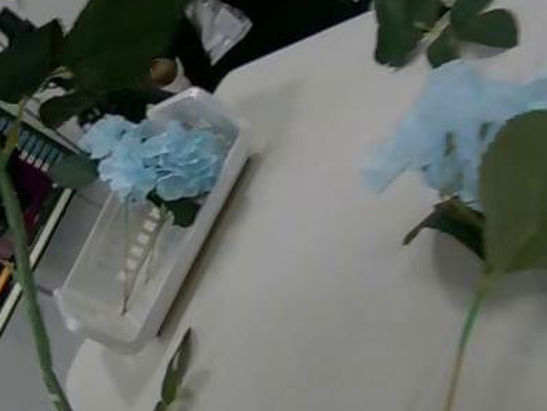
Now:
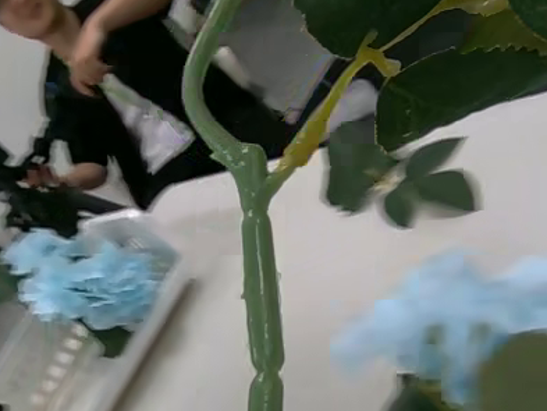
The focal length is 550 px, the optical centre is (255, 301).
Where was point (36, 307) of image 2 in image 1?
[114, 183]
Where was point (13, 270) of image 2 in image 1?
[91, 156]
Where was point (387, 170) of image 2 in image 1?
[437, 20]
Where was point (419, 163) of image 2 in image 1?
[464, 7]
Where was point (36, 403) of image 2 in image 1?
[122, 280]
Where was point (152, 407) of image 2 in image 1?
[221, 268]
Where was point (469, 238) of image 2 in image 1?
[506, 73]
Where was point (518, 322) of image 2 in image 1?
[513, 113]
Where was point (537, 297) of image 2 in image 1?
[534, 91]
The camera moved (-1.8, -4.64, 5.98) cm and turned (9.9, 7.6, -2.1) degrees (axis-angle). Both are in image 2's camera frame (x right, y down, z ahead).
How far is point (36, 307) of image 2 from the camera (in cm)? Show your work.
Same point in image 1: (114, 183)
Lens distortion: small
Corrected for the turn = (114, 183) rotated by (-9.9, -7.6, 2.1) degrees = (40, 270)
Disparity in y = 270 - 307 = -37 px
Pixels from centre = 270 - 301 = -31 px
Depth = (focal length * move down - pixels from centre * move ahead) / disparity = (550 * (-4.64) - (-31) * 5.98) / (-37) = (-2552 - (-185.38)) / (-37) = -2366.62 / (-37) = 64.0 cm
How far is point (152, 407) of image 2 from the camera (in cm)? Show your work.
Same point in image 1: (221, 268)
Lens distortion: small
Corrected for the turn = (221, 268) rotated by (-9.9, -7.6, 2.1) degrees = (146, 361)
Disparity in y = 361 - 407 = -46 px
Pixels from centre = 361 - 301 = 60 px
Depth = (focal length * move down - pixels from centre * move ahead) / disparity = (550 * (-4.64) - 60 * 5.98) / (-46) = (-2552 - 358.8) / (-46) = -2910.8 / (-46) = 63.3 cm
